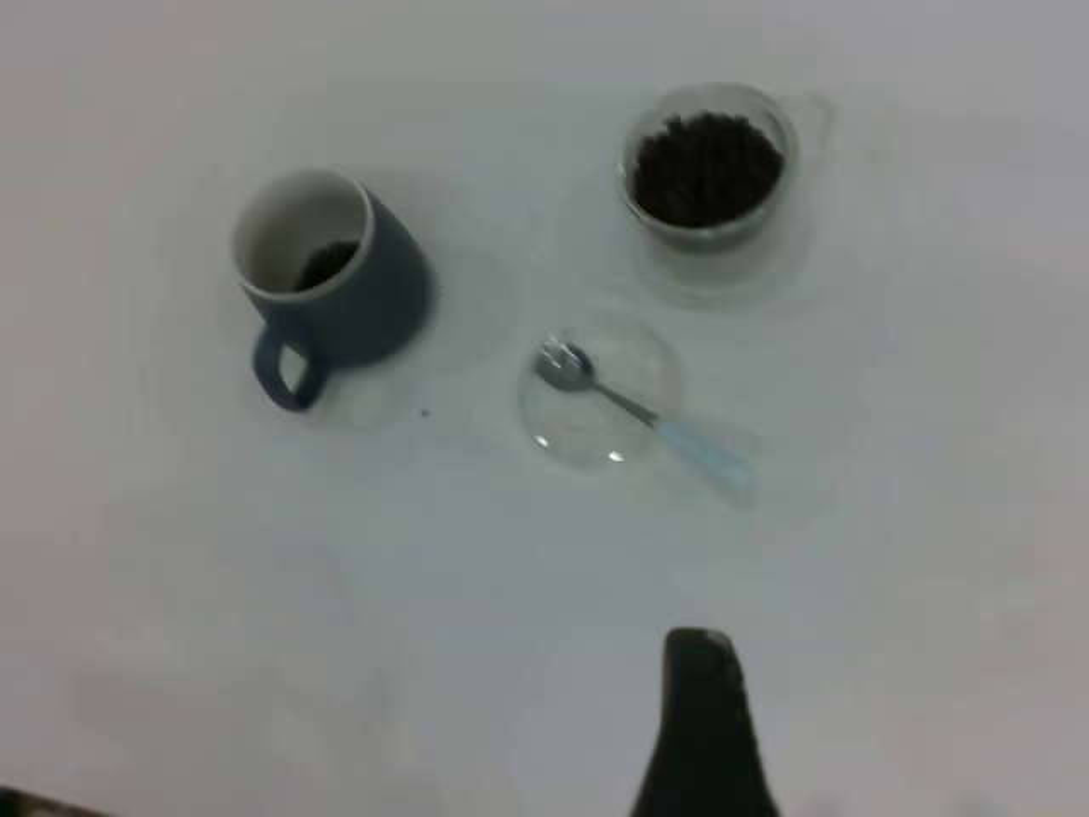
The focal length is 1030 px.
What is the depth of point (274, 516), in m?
0.566
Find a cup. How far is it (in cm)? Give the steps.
Location: (353, 315)
Edges: (261, 192), (370, 363)
Size in the image = sqrt((370 - 261)^2 + (363 - 192)^2) = 203 px
True size ≈ 10.6 cm
Depth = focal length * true size / size in the image = 1030 * 10.6 / 203 = 53.8 cm
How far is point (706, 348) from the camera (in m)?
0.549
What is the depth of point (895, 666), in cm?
47.5
